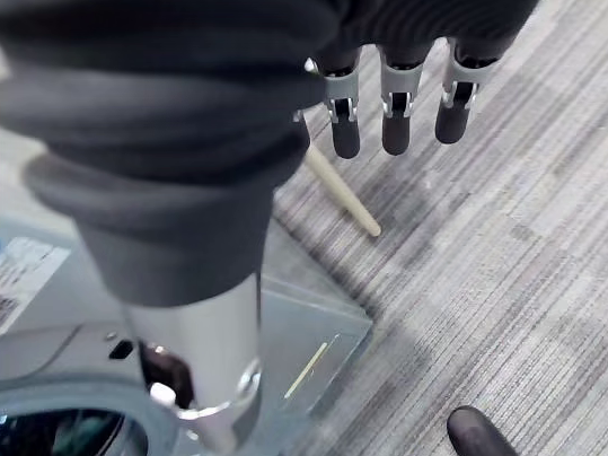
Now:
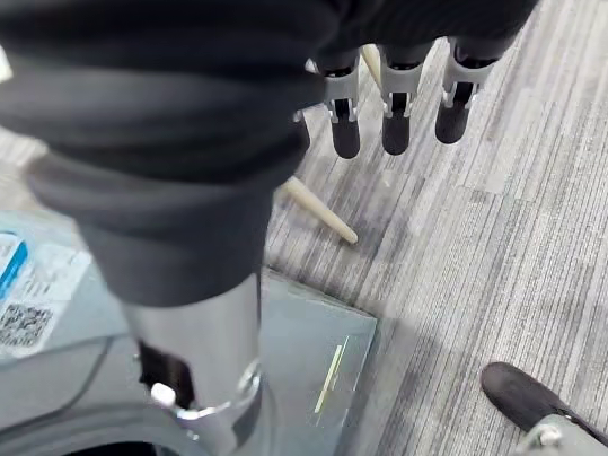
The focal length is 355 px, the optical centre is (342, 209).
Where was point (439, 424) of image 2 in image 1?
[401, 443]
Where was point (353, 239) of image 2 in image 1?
[375, 233]
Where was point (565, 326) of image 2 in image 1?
[563, 400]
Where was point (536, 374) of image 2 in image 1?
[513, 435]
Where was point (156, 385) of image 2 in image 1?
on the gripper
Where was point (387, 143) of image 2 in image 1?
on the gripper
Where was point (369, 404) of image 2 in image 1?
[340, 397]
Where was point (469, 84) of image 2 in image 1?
on the gripper
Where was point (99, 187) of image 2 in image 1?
on the gripper
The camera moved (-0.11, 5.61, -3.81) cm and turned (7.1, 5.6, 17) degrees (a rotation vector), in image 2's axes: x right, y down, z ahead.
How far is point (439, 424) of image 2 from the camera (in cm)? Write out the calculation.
In image 1: (401, 443)
Lens distortion: small
With the camera's turn undone = (401, 443) rotated by (-7.1, -5.6, -17) degrees = (447, 480)
Shift in y = 480 - 424 = 56 px
Pixels from centre = 480 - 209 = 271 px
Depth = (focal length * move down - pixels from centre * move ahead) / shift = (355 * 5.61 - 271 * (-3.81)) / 56 = (1991.55 - (-1032.51)) / 56 = 3024.06 / 56 = 54.0 cm
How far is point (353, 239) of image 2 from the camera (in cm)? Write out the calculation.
In image 1: (375, 233)
Lens distortion: small
With the camera's turn undone = (375, 233) rotated by (-7.1, -5.6, -17) degrees = (353, 271)
Shift in y = 271 - 239 = 32 px
Pixels from centre = 271 - 209 = 62 px
Depth = (focal length * move down - pixels from centre * move ahead) / shift = (355 * 5.61 - 62 * (-3.81)) / 32 = (1991.55 - (-236.22)) / 32 = 2227.77 / 32 = 69.6 cm
